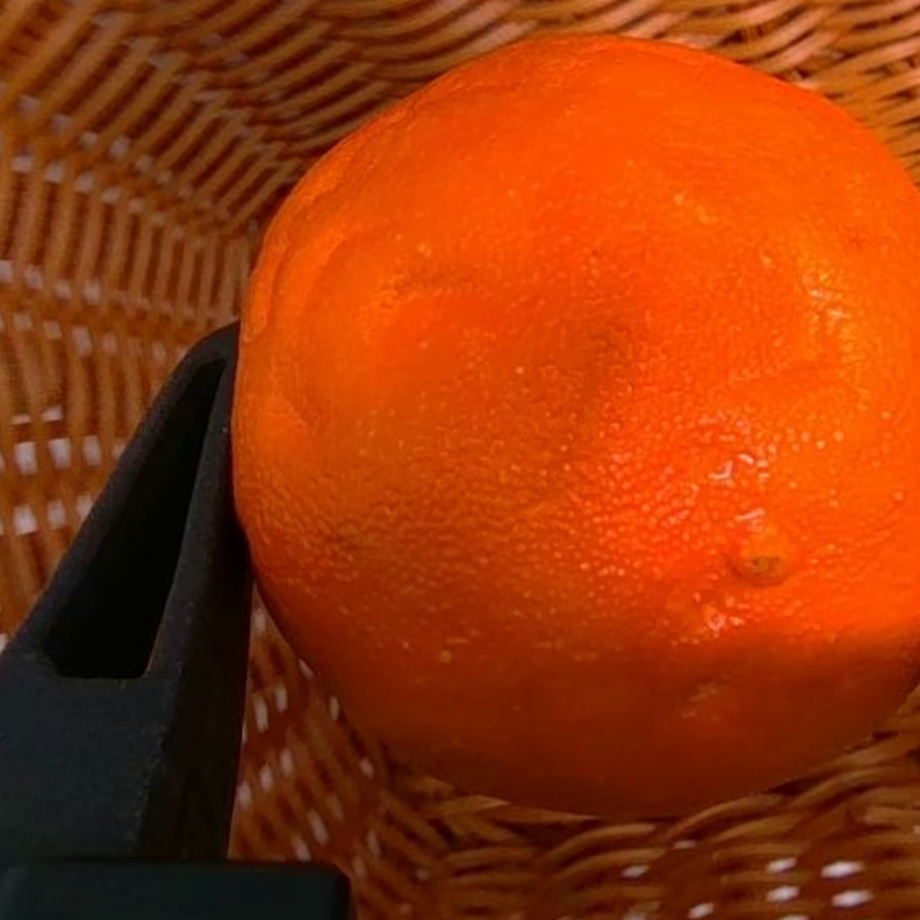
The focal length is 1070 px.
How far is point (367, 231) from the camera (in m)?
0.078
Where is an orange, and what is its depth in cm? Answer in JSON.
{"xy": [621, 452], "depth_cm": 7.0}
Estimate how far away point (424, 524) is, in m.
0.073
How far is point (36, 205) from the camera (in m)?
0.157
